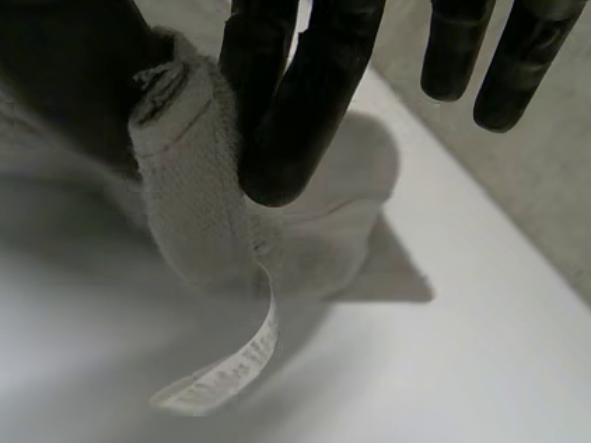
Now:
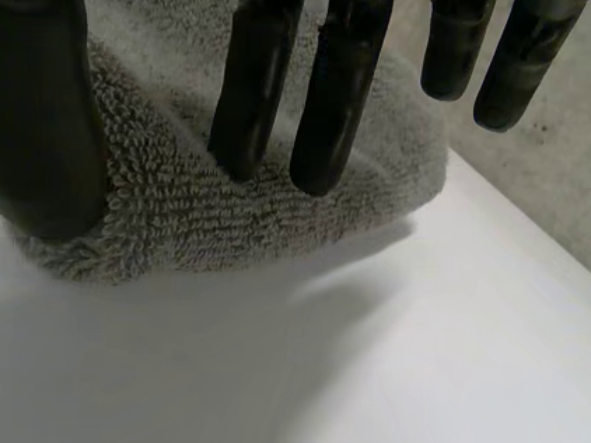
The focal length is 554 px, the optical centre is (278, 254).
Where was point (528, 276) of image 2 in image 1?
[457, 250]
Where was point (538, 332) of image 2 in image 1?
[441, 296]
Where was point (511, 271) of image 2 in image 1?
[440, 245]
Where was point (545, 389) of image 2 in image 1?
[424, 337]
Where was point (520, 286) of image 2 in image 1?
[442, 258]
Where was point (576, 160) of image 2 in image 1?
[534, 151]
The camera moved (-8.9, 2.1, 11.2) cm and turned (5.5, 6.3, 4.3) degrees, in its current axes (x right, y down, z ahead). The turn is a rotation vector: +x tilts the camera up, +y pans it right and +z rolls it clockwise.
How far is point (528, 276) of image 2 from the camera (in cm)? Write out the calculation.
In image 1: (457, 250)
Lens distortion: small
Corrected for the turn = (457, 250) rotated by (-5.5, -6.3, -4.3) degrees = (393, 292)
Shift in x = 393 − 528 = -135 px
Pixels from centre = 393 − 278 = 115 px
Depth = (focal length × move right − pixels from centre × move ahead) ÷ shift = (554 × (-8.9) − 115 × 11.2) ÷ (-135) = (-4930.6 − 1288) ÷ (-135) = -6218.6 ÷ (-135) = 46.1 cm
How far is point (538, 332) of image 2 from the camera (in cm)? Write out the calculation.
In image 1: (441, 296)
Lens distortion: small
Corrected for the turn = (441, 296) rotated by (-5.5, -6.3, -4.3) degrees = (383, 338)
Shift in x = 383 − 538 = -155 px
Pixels from centre = 383 − 278 = 105 px
Depth = (focal length × move right − pixels from centre × move ahead) ÷ shift = (554 × (-8.9) − 105 × 11.2) ÷ (-155) = (-4930.6 − 1176) ÷ (-155) = -6106.6 ÷ (-155) = 39.4 cm
